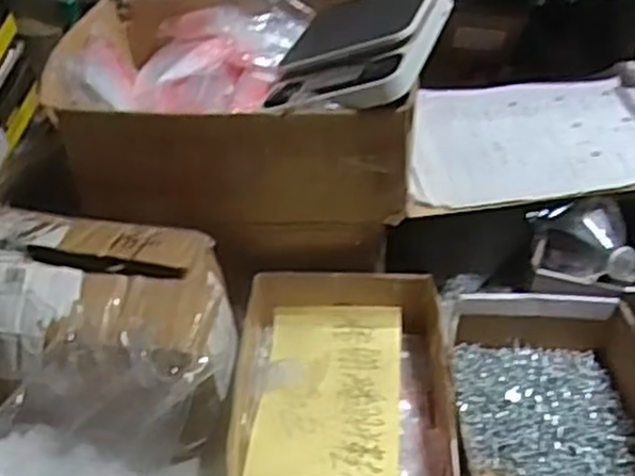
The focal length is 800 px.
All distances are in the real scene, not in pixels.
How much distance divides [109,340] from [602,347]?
46.2 centimetres

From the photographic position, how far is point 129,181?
0.731 metres

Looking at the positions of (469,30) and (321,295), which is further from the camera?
(469,30)

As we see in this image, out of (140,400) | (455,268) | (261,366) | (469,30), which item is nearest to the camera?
(140,400)

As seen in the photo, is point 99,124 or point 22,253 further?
point 99,124

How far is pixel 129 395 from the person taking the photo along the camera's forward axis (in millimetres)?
575

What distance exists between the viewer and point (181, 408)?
1.851 feet

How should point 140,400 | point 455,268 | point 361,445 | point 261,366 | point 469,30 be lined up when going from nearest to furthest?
point 140,400, point 361,445, point 261,366, point 455,268, point 469,30

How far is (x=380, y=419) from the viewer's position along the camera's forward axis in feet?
2.209

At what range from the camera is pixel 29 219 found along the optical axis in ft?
2.250

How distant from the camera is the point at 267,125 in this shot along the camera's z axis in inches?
26.86

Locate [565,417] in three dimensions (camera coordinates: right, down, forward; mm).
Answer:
(215, 156, 689)

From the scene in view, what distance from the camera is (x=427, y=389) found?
738 millimetres

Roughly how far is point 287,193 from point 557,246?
0.305m

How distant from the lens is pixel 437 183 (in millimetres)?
810

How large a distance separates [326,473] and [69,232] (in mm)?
289

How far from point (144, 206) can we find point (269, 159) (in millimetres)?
130

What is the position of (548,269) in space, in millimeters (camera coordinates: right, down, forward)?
(226, 32, 784)

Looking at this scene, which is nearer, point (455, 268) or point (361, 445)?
point (361, 445)

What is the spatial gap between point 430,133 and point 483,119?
69 millimetres

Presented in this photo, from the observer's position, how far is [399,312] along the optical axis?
780 mm

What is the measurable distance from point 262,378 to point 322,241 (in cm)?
14.1

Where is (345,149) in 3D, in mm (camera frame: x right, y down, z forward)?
(25, -78, 708)
